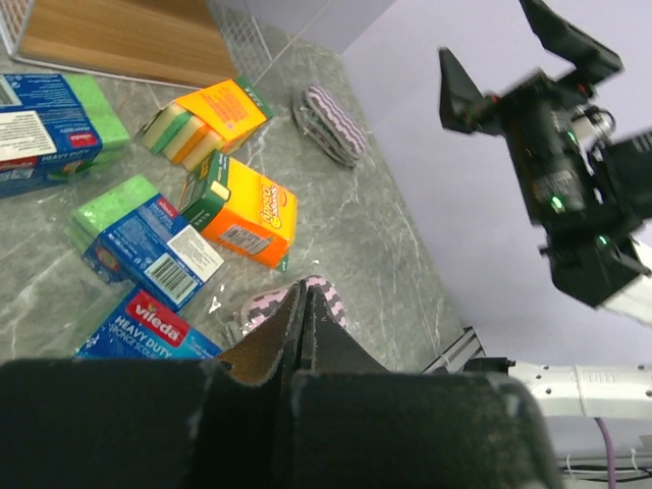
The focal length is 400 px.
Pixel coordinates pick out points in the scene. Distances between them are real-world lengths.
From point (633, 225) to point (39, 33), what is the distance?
0.594 m

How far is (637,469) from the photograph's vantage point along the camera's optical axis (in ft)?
2.228

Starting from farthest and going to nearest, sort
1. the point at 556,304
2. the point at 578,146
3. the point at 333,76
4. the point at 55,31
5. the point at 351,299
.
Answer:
1. the point at 333,76
2. the point at 556,304
3. the point at 351,299
4. the point at 55,31
5. the point at 578,146

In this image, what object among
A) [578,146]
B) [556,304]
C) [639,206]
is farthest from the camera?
[556,304]

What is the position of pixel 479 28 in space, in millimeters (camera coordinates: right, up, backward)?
(303, 429, -772)

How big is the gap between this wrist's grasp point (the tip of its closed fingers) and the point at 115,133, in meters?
0.307

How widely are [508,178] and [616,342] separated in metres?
0.353

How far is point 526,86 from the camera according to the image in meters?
0.344

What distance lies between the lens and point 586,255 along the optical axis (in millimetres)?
355

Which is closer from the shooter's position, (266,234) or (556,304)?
(266,234)

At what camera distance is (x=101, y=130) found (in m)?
0.352

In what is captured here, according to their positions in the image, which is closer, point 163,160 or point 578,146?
point 578,146

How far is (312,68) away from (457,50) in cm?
29.8

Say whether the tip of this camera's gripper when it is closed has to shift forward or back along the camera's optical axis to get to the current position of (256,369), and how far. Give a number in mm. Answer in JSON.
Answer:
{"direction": "back", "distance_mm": 76}

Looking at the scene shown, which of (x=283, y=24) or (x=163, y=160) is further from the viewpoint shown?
(x=283, y=24)

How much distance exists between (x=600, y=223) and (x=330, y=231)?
1.243 feet

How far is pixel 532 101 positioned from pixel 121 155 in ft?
1.360

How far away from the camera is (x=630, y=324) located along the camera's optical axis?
2.265 ft

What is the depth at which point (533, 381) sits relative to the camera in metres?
0.507

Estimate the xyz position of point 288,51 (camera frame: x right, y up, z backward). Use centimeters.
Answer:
(-7.0, 38.6, -78.2)

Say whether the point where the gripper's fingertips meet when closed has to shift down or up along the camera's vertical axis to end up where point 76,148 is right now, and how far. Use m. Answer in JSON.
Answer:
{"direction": "up", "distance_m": 0.101}

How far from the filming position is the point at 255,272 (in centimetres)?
49.9

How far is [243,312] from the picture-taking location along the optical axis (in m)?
0.410

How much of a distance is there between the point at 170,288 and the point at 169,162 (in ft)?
0.640

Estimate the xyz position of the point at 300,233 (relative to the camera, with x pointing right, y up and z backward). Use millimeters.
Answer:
(-36, 20, -590)

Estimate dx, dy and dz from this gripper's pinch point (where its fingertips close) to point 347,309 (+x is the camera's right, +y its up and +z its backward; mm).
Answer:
(41, -75, -449)

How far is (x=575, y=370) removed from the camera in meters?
0.495
